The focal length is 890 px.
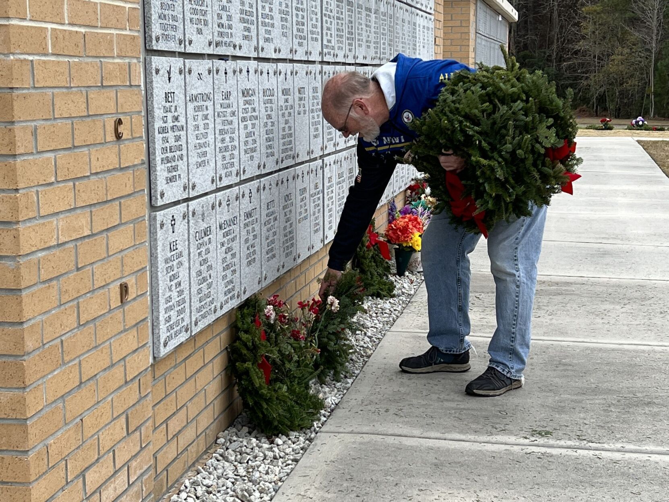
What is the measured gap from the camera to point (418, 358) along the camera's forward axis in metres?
4.74

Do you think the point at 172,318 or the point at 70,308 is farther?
the point at 172,318

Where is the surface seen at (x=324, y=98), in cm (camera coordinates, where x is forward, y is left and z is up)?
(429, 5, 74)

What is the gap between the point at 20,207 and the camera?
2160 mm

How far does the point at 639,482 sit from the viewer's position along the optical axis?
11.1 ft

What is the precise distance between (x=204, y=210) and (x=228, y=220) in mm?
268

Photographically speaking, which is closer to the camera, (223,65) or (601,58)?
(223,65)

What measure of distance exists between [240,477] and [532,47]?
55936 millimetres

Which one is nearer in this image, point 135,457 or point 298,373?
point 135,457

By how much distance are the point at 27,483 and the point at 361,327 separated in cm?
343

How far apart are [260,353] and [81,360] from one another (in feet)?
4.64

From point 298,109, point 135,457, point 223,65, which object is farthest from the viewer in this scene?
point 298,109

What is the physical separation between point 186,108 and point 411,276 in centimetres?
408

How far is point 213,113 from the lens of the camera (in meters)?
3.50

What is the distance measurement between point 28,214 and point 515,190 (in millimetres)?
2320

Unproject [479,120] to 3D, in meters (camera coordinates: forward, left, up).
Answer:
(3.89, -0.64, 0.57)

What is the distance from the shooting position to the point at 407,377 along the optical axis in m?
4.66

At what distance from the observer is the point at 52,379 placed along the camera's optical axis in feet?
7.64

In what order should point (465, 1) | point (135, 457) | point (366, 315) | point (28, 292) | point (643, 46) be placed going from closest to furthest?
point (28, 292)
point (135, 457)
point (366, 315)
point (465, 1)
point (643, 46)

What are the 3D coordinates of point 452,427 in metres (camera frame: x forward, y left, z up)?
(3.93, -0.52, -0.78)

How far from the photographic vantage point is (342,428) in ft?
12.9

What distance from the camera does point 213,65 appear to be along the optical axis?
11.4 feet

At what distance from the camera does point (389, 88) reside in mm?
4246
